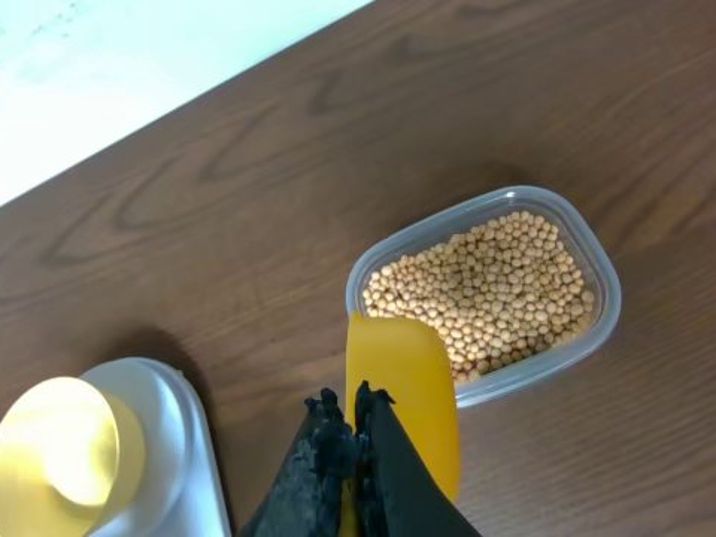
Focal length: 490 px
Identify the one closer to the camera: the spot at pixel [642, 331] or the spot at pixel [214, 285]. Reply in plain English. Of the spot at pixel [214, 285] and the spot at pixel [642, 331], the one nearer the lens is the spot at pixel [642, 331].
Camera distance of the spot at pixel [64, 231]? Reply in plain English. The spot at pixel [64, 231] has a depth from the camera of 0.510 m.
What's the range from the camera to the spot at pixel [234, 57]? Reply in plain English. From where the picture was taken, the spot at pixel [234, 57] is about 0.507 m away.
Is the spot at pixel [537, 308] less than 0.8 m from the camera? yes
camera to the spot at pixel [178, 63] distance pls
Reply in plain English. From the lens, the spot at pixel [178, 63] is about 0.485 m away.
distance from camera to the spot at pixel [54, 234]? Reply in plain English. Along the camera's viewing axis, the spot at pixel [54, 234] is 0.513 m out.
